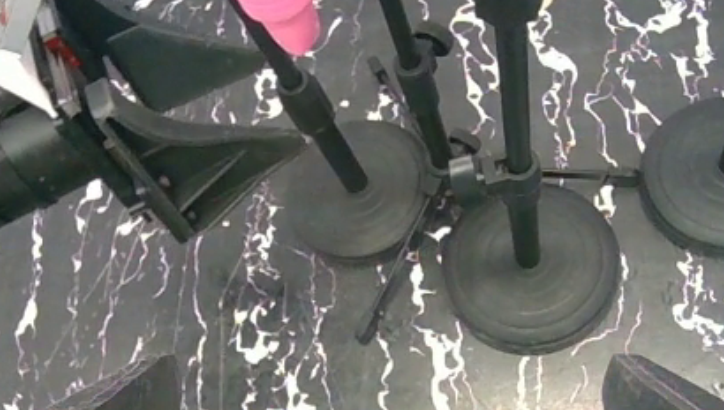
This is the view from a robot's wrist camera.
Report the depth value at point 80,304. Use inches.
About 22.9 inches
Report the depth value at point 565,290. Use inches.
About 18.5 inches
Report the depth value at point 460,15. Use inches.
About 23.4 inches
Report the depth value at point 449,106. Use inches.
About 22.3 inches
Report the depth value at point 13,128. Use inches.
About 14.7 inches
